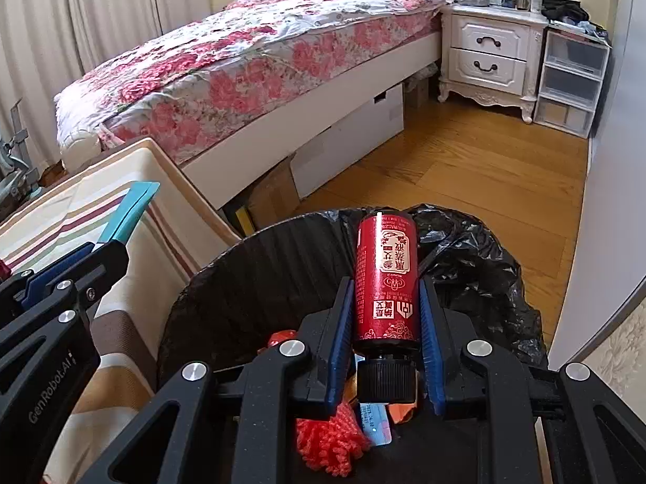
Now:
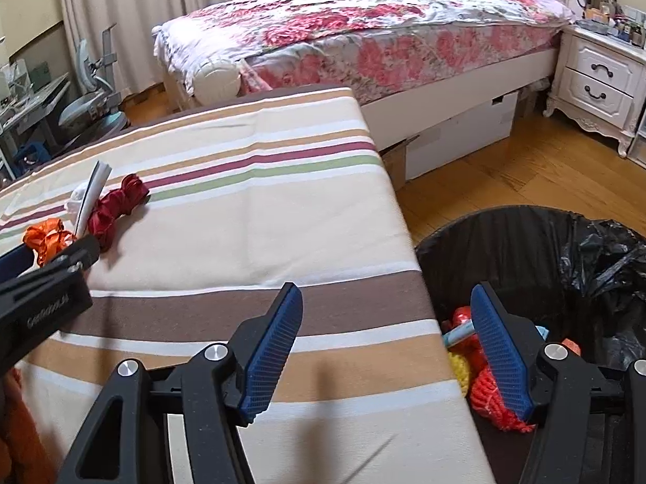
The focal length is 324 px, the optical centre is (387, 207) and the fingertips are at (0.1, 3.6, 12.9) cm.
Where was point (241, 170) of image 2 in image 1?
[55, 240]
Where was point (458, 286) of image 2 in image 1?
[261, 312]
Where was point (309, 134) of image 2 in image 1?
[99, 195]
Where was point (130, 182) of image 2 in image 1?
out of view
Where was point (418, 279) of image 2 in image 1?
[118, 317]
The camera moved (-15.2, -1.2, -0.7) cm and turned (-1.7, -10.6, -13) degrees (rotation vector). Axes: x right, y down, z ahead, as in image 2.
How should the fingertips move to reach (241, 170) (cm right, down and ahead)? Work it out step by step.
In image 1: (55, 240)
Lens distortion: too large to triangulate
Depth by eye ~ 23.2 cm
Right of the camera ~ -11.3 cm
Down from the camera ~ -2.9 cm
Offset = (right, down, depth) - fingertips = (-11.3, -2.9, 23.2) - (0.1, 3.6, 12.9) = (-11.4, -6.5, 10.3) cm
Would closing now pinch that exact spot? no
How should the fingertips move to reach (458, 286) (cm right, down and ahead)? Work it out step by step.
In image 1: (261, 312)
Lens distortion: too large to triangulate
Depth by eye ~ 29.9 cm
Right of the camera ~ 6.8 cm
Down from the camera ~ 7.6 cm
Offset = (right, down, depth) - fingertips = (6.8, 7.6, 29.9) - (0.1, 3.6, 12.9) = (6.7, 4.0, 17.0) cm
Would closing now pinch that exact spot? no
